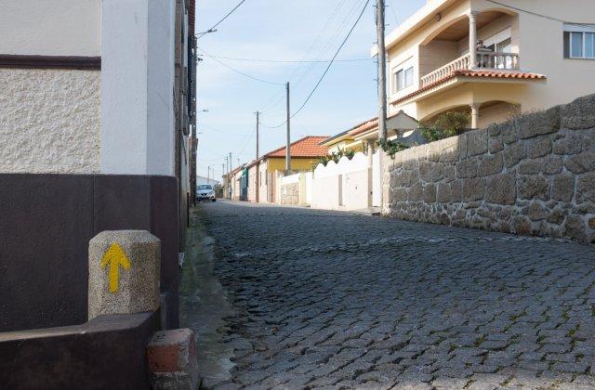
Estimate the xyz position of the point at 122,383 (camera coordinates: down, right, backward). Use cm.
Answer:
(88, -82, -278)

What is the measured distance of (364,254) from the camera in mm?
7406

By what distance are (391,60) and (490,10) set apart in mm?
6808

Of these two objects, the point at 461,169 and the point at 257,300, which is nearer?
the point at 257,300

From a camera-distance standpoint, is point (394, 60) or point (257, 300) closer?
point (257, 300)

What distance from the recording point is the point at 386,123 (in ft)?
60.1

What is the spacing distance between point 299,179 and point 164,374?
32.0 metres

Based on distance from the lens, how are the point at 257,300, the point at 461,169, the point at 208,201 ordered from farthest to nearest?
the point at 208,201 > the point at 461,169 > the point at 257,300

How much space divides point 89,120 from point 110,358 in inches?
65.8

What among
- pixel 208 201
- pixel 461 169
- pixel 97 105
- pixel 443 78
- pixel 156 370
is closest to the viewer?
pixel 156 370

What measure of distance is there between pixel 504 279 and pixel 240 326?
8.35ft

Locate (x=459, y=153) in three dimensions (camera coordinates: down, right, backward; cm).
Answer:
(-76, 300, -1102)

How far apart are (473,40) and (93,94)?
696 inches

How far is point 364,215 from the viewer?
1564cm

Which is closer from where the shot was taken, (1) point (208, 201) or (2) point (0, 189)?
(2) point (0, 189)

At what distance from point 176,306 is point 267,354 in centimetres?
67

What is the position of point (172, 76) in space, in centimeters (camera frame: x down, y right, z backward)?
(-87, -92, -439)

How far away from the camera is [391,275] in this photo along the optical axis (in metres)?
6.04

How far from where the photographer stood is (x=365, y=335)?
407 cm

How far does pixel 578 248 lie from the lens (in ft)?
23.2

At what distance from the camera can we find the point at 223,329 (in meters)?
4.42

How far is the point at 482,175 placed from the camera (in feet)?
33.5

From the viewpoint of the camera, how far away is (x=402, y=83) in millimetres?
25547
